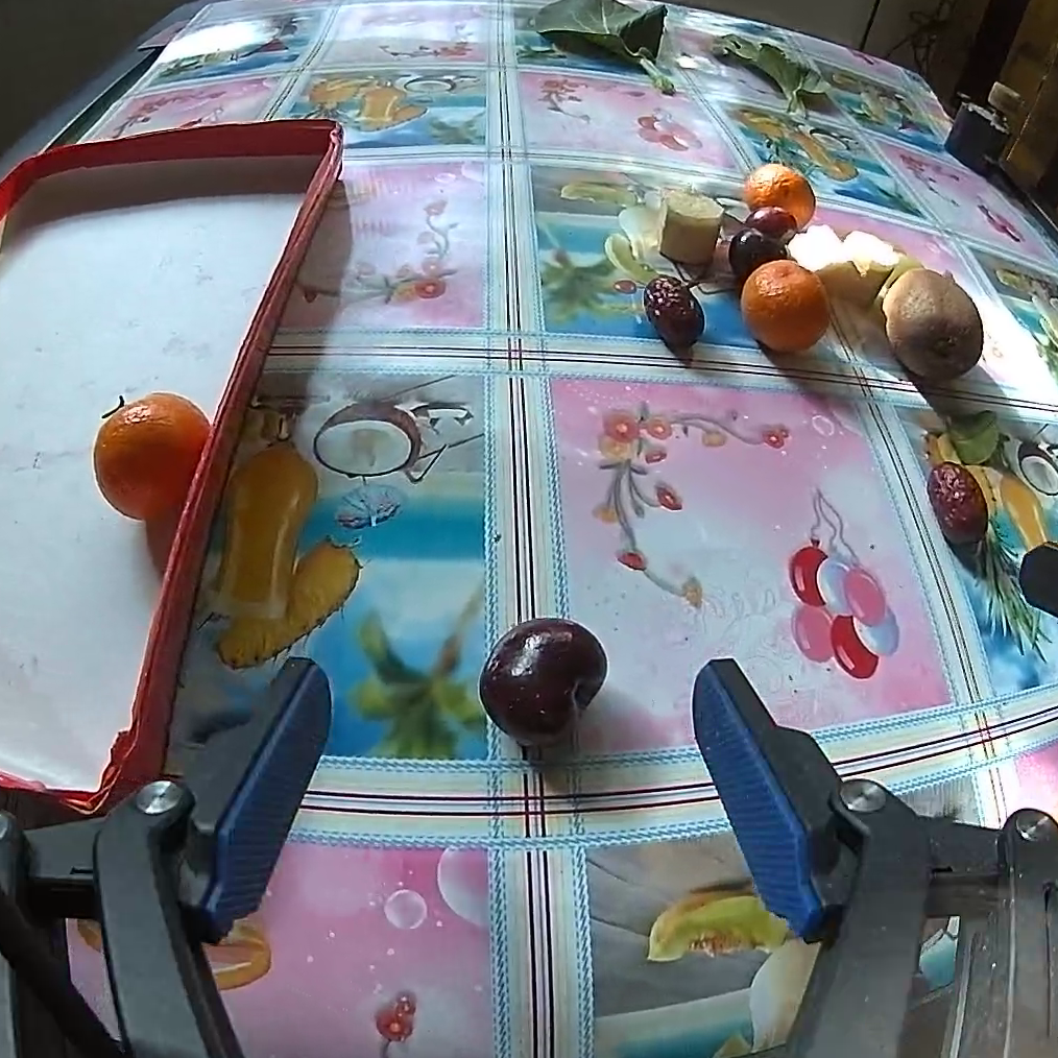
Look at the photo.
If the camera were pointing due south, would the dark cherry located at (544, 696) be west or east of the tangerine located at (150, 455)?
west

To guard the dark cherry located at (544, 696) against a sideways collision with the tangerine located at (150, 455), on which side of the dark cherry located at (544, 696) should a bumper go, left or right?
left

If the photo is revealed on screen with a downward wipe, which of the tangerine located at (150, 455) or the dark cherry located at (544, 696) shows up first?
the tangerine

Which of the tangerine located at (150, 455) or the dark cherry located at (544, 696) sits with a smaller gap to the image's upper border?
the tangerine

